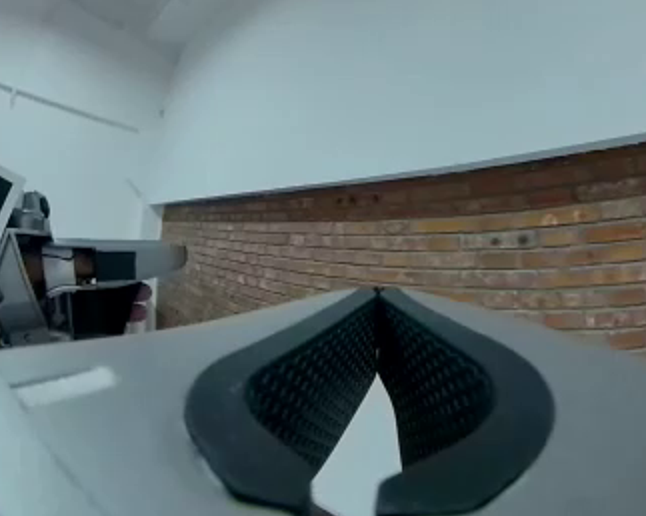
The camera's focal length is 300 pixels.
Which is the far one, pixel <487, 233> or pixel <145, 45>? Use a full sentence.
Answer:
Between pixel <487, 233> and pixel <145, 45>, the object deeper in the scene is pixel <145, 45>.
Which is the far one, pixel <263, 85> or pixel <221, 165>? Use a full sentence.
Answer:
Between pixel <263, 85> and pixel <221, 165>, the object deeper in the scene is pixel <221, 165>.
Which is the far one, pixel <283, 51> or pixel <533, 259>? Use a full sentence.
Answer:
Between pixel <283, 51> and pixel <533, 259>, the object deeper in the scene is pixel <283, 51>.
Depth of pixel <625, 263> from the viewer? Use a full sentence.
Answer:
From the viewpoint of this photo, pixel <625, 263> is 0.54 m away.
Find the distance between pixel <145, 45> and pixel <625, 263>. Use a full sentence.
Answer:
As the crow flies, pixel <145, 45> to pixel <625, 263> is 3.87 m.
